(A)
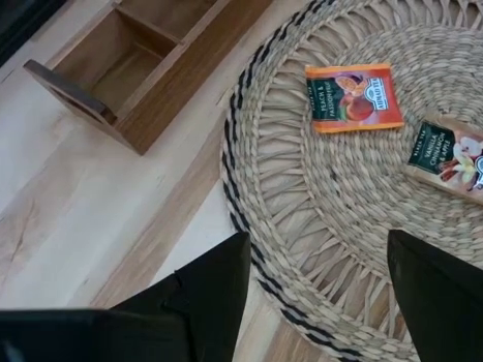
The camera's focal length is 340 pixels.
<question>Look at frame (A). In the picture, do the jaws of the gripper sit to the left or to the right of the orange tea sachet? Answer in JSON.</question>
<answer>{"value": "left"}</answer>
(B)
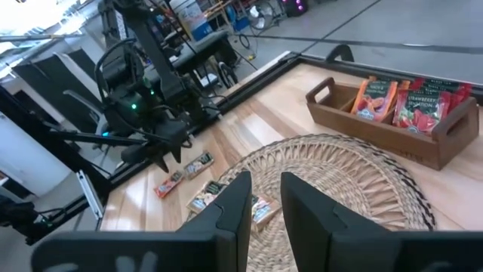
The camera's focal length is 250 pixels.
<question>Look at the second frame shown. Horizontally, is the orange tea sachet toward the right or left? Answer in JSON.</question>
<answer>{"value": "right"}</answer>
